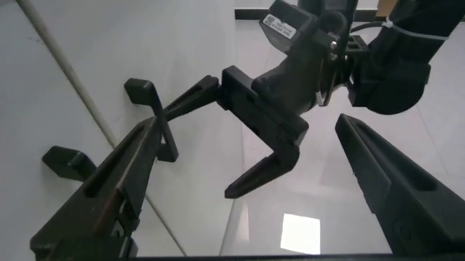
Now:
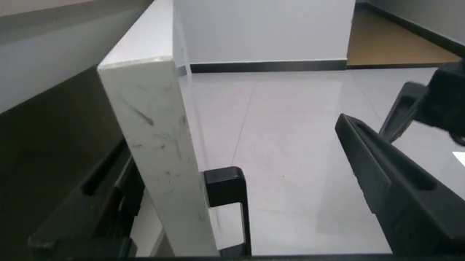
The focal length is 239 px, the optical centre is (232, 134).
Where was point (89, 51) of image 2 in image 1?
out of view
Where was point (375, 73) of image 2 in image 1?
hidden
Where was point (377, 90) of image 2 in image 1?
hidden
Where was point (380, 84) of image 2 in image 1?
hidden
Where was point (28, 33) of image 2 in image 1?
out of view
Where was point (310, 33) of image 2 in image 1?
out of view
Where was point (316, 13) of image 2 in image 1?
out of view
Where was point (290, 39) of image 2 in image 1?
out of view
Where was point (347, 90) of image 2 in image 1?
hidden
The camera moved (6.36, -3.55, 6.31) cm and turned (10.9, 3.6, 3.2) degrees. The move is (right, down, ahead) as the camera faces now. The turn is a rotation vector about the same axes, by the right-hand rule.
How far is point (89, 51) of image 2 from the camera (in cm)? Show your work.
Same point in image 1: out of view, so can't triangulate
Estimated depth: about 25.0 cm
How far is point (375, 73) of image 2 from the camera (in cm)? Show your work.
Same point in image 1: hidden, so can't triangulate
Estimated depth: about 168.0 cm
